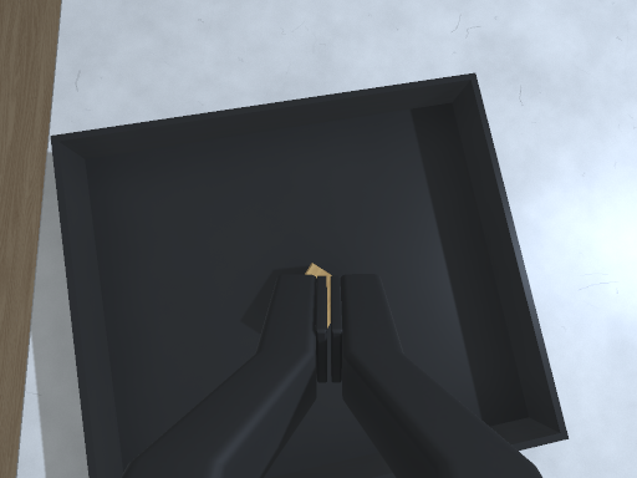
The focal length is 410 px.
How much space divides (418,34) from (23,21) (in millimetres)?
1191

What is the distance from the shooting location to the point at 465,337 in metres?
0.311

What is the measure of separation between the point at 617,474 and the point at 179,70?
453mm

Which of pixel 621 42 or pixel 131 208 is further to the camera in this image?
pixel 621 42

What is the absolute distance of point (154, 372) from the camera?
0.960 feet

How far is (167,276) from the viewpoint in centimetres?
30.3

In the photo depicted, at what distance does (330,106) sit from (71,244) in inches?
7.81

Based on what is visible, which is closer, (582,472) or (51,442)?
(51,442)

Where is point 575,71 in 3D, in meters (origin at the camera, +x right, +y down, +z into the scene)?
(0.218, -0.142, 0.352)

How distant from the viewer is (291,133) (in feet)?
1.064

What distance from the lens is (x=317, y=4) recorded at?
0.345 metres

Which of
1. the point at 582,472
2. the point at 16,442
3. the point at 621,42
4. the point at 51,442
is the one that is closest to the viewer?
the point at 51,442

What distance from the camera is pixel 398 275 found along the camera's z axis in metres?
0.314

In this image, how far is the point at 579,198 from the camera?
0.336 meters

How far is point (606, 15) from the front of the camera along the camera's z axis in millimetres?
362

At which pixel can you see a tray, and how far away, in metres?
(281,204), 0.316 metres

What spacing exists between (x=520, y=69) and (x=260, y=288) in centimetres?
28.2

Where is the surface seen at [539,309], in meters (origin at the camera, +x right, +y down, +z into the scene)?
(0.171, 0.054, 0.321)
